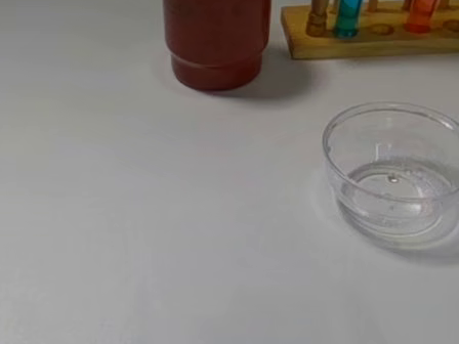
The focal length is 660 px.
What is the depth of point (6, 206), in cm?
41.2
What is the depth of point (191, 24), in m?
0.456
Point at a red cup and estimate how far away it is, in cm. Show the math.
Pixel: (214, 9)
Edges: (164, 16), (270, 7)
Apparent size = √((270 − 164)² + (16 − 7)²) = 106 px
Real size ≈ 7.4 cm
Depth = focal length × real size ÷ apparent size = 660 × 7.4 ÷ 106 = 46.1 cm
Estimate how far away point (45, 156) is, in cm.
44.3
